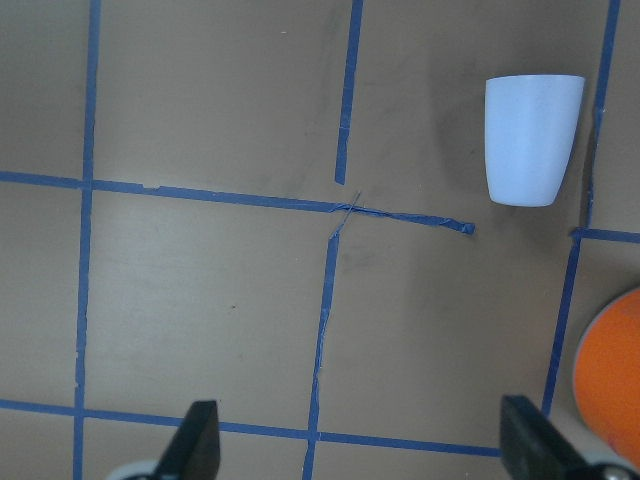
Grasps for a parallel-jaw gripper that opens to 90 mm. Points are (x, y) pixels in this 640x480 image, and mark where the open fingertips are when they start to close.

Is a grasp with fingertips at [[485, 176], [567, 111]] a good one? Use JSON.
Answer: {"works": false, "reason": "finger_hits_object"}

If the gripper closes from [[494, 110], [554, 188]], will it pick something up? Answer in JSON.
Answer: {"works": false, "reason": "too_narrow"}

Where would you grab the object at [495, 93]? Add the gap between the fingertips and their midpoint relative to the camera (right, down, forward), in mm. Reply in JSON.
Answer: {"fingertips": [[476, 142], [576, 146]], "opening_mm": 89, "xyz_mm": [181, -86, 409]}

